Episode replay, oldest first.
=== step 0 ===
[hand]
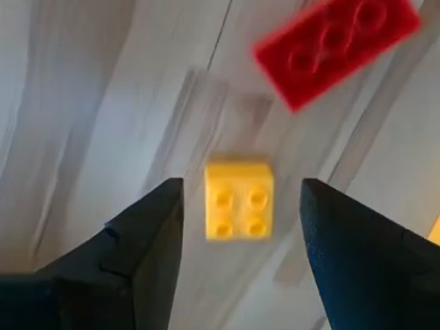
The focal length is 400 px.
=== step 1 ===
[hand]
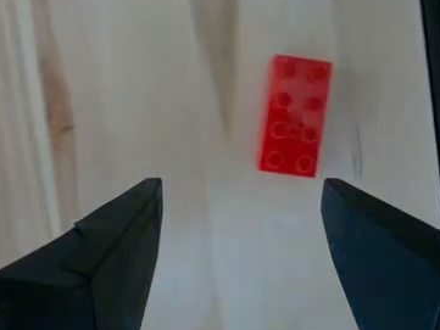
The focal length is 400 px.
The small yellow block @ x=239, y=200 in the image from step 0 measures thirty-three millimetres across.
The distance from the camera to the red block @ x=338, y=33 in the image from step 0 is one hundred sixty-four millimetres.
